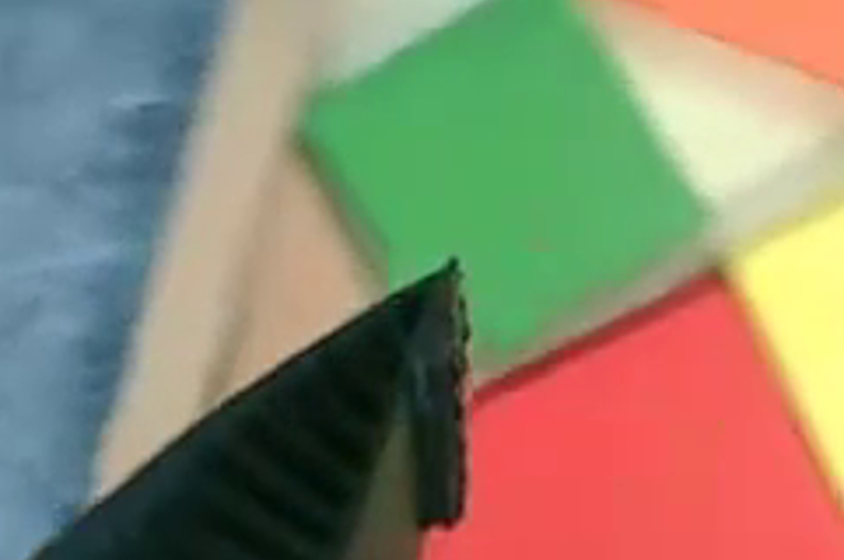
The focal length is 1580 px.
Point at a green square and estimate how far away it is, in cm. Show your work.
Location: (499, 152)
Endpoints: (423, 41), (584, 307)
Apparent size = sqrt((584 - 423)^2 + (307 - 41)^2) = 311 px
Physical size ≈ 3.6 cm
Depth = focal length * physical size / apparent size = 1580 * 3.6 / 311 = 18.3 cm
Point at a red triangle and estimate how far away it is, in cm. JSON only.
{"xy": [653, 519], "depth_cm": 18.7}
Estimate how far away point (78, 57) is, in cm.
18.6
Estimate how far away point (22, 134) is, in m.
0.19
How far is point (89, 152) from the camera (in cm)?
18.8
